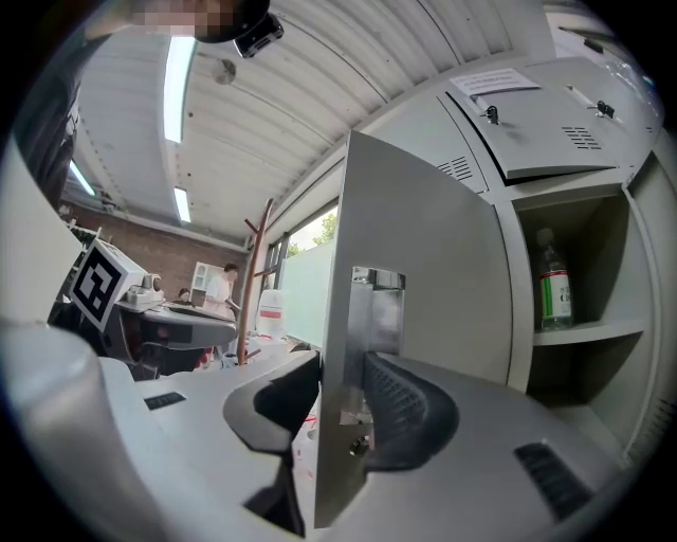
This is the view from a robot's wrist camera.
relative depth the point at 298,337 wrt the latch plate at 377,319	197.4 centimeters.
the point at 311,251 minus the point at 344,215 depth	210.3 centimeters.
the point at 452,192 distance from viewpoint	14.2 centimeters.
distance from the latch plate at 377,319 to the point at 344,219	7.5 centimeters.
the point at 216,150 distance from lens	142.1 centimeters.
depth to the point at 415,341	11.4 centimeters.
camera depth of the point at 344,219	11.4 centimeters.
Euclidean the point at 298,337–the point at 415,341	223.8 centimeters.
